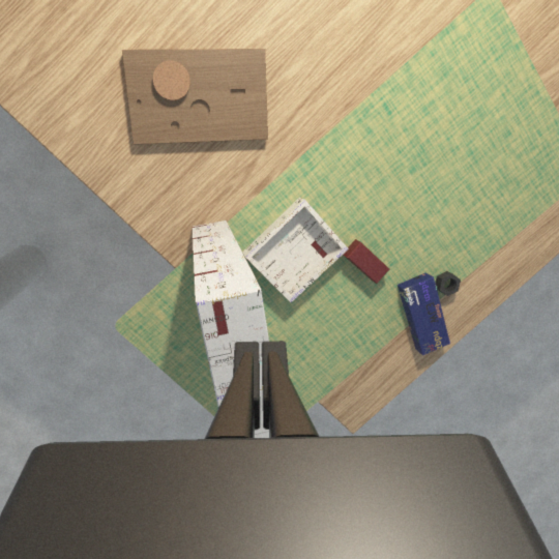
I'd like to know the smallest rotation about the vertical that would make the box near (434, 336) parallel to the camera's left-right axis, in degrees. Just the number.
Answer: 70
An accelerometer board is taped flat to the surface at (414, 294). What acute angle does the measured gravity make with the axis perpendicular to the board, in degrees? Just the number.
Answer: 0
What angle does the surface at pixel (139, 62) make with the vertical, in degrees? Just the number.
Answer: 90
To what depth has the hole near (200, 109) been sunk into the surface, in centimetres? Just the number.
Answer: 0.4
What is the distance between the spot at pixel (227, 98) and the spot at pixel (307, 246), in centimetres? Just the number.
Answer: 18.2
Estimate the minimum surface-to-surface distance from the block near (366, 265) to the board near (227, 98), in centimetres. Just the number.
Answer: 15.5
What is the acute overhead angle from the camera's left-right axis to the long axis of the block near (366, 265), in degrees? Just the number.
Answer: 42
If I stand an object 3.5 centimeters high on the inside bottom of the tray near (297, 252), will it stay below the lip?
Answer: no
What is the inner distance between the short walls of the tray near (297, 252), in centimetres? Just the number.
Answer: 8.0
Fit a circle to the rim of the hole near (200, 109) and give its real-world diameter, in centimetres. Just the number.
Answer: 2.0
